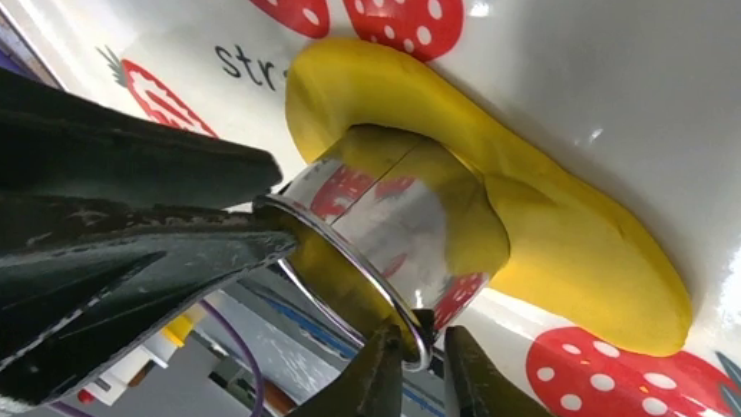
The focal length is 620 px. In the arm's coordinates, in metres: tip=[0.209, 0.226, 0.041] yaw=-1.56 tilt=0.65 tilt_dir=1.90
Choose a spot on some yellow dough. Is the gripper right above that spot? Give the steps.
Yellow dough: at (586, 270)
Going straight down, the gripper lands at: (458, 286)
Offset right in the picture ≈ 0.024 m
Offset up in the picture ≈ 0.013 m
Picture right, in the arm's axes = (cos(yaw), sin(yaw)) = (cos(-1.56), sin(-1.56)) = (0.011, -1.000)
Picture up, in the arm's axes = (-sin(yaw), cos(yaw)) = (1.000, 0.011)
Move = offset right × picture right + offset up × picture up = 0.024 × (0.011, -1.000) + 0.013 × (1.000, 0.011) = (0.013, -0.024) m
Goal = tip + move = (0.209, 0.226) + (0.013, -0.024) = (0.222, 0.202) m
Length of the move = √(0.013² + (-0.024)²) = 0.027 m
Lined up (within 0.02 m)? 0.027 ≥ 0.02, so no
